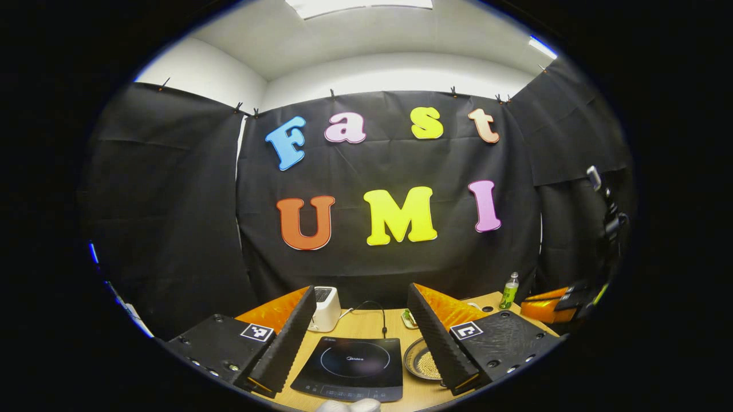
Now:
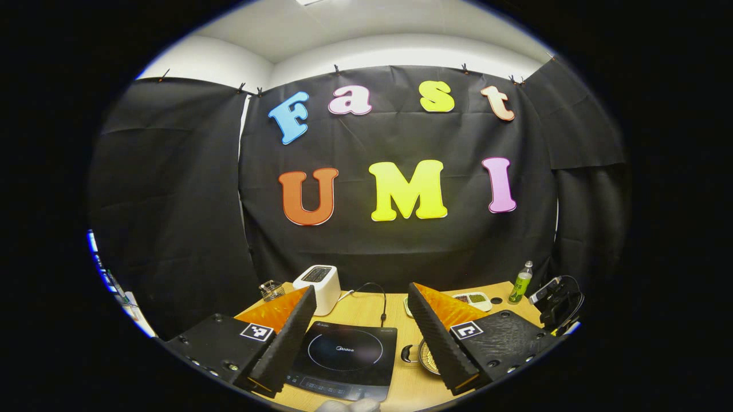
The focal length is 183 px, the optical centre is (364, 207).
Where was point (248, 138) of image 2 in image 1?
[245, 161]
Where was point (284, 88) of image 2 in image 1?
[280, 111]
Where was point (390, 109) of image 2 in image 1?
[383, 137]
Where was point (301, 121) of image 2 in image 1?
[298, 147]
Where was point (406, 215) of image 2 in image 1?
[399, 239]
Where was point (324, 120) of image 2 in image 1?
[320, 147]
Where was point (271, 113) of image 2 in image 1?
[268, 137]
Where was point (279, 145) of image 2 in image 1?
[276, 171]
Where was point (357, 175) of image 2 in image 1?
[352, 202]
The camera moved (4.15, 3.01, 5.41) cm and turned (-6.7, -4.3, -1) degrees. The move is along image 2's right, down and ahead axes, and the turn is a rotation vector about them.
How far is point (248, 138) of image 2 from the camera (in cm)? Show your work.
In image 1: (245, 161)
Lens distortion: too large to triangulate
Estimated depth ≈ 83.2 cm
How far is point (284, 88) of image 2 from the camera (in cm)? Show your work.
In image 1: (280, 111)
Lens distortion: too large to triangulate
Estimated depth ≈ 78.5 cm
